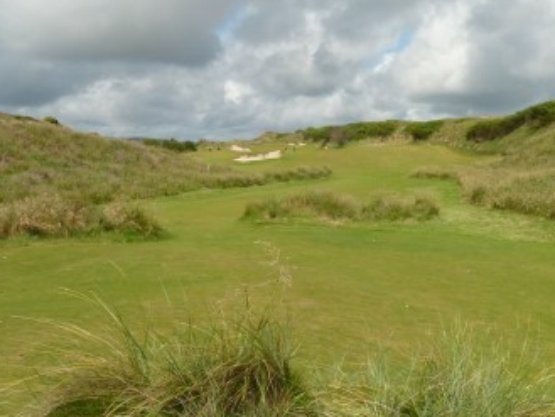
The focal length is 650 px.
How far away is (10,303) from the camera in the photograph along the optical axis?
302 inches

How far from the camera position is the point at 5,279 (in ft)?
29.9

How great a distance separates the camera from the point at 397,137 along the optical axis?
68.2 m

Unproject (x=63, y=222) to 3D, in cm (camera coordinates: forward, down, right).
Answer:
(1338, 26, -413)

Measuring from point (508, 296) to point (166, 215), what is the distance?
1330cm

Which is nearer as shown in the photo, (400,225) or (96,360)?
(96,360)

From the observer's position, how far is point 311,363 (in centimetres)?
451

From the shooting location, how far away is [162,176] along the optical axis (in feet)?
109

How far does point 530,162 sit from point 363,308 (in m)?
26.4

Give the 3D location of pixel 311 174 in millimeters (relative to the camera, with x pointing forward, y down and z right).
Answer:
(38027, -1964, 2019)

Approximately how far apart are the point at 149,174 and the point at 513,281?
2558 centimetres

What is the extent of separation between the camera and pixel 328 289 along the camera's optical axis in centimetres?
851

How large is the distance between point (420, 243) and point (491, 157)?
34158mm

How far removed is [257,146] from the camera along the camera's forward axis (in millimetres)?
75604

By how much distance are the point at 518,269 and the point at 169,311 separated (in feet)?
19.8

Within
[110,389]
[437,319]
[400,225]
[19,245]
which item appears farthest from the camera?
[400,225]

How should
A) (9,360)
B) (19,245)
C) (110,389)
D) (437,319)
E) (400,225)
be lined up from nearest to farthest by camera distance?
(110,389), (9,360), (437,319), (19,245), (400,225)

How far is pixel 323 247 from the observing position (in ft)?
41.0

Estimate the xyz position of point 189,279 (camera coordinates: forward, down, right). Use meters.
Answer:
(9.00, 0.95, -1.15)

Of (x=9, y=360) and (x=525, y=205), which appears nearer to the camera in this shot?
(x=9, y=360)

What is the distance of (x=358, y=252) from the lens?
39.5 ft

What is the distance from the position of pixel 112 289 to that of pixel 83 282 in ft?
2.10

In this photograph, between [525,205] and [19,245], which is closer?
[19,245]
